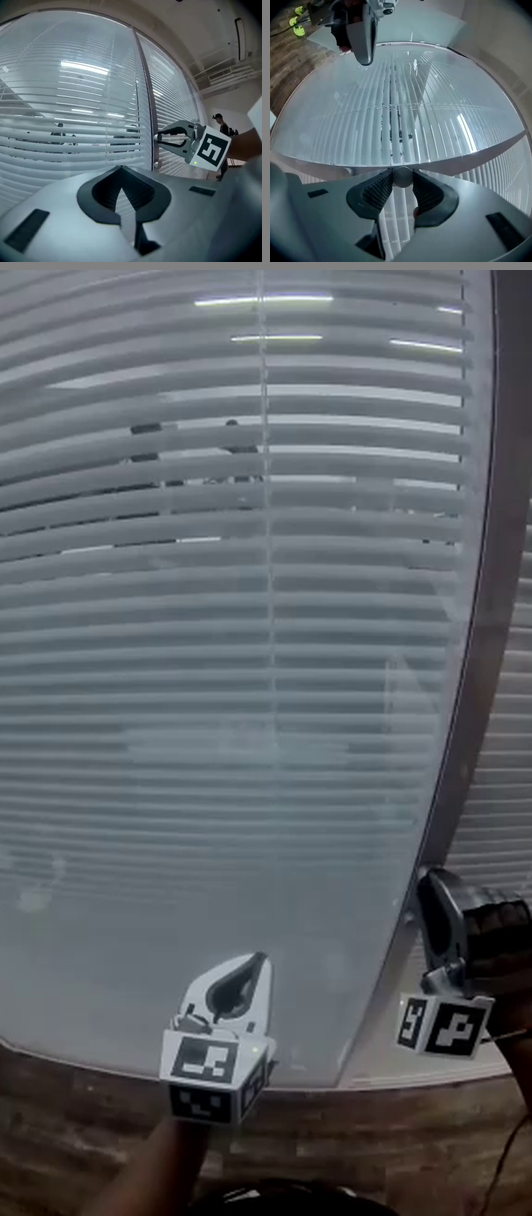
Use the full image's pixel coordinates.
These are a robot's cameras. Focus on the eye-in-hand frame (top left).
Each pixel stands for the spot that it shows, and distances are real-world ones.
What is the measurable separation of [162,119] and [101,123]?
0.883 feet

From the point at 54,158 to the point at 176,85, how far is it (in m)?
0.83

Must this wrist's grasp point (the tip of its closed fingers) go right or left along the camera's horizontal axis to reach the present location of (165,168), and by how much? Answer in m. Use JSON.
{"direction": "right", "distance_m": 0.165}

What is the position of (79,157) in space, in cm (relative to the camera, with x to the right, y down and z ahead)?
(-11.9, 6.4, 15.1)

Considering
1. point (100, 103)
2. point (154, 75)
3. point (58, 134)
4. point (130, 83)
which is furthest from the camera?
point (154, 75)

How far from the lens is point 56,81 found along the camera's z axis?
127 millimetres

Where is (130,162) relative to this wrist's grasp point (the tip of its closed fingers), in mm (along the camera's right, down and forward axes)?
(6, 47, 118)

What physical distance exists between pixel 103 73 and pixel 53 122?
0.21 m

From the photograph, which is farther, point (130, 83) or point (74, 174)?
point (130, 83)

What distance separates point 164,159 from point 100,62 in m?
0.46

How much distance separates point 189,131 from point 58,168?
1.098 feet

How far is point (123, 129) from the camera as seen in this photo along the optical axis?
231 millimetres

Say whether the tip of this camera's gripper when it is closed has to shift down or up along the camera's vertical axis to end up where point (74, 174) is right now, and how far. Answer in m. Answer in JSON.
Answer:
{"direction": "down", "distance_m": 0.051}

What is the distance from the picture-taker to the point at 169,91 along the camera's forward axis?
43.6 centimetres

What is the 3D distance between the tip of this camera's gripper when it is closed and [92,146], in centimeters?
10.9

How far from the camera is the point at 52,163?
0.367ft

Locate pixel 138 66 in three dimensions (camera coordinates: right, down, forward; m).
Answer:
(0.041, -0.304, 0.306)

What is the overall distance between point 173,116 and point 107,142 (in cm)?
39.4

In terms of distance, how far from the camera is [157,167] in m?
0.26

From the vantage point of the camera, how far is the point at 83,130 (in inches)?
6.47

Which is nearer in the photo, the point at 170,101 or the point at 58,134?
the point at 58,134

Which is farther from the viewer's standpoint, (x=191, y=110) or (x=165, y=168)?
(x=191, y=110)

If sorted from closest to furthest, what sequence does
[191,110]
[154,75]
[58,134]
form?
[58,134] < [154,75] < [191,110]

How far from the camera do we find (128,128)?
0.791ft

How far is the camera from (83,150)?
0.16m

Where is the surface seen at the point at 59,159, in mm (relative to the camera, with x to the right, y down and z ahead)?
(-155, 65, 123)

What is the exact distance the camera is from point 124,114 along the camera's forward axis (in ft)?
0.79
